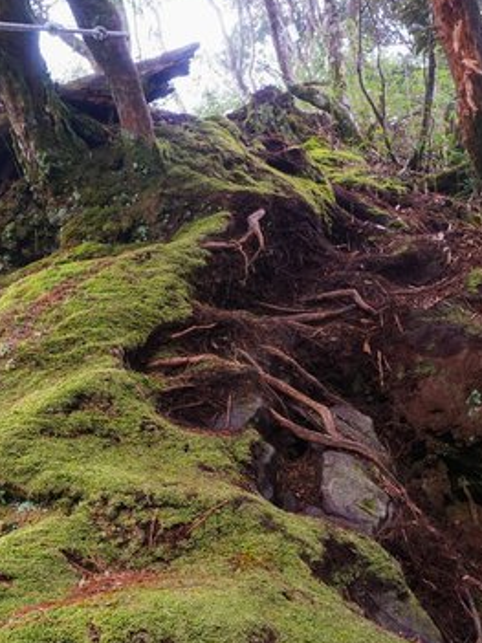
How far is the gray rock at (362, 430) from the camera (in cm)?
369.5
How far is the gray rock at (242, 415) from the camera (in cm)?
322.9
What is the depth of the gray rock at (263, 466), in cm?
296.7
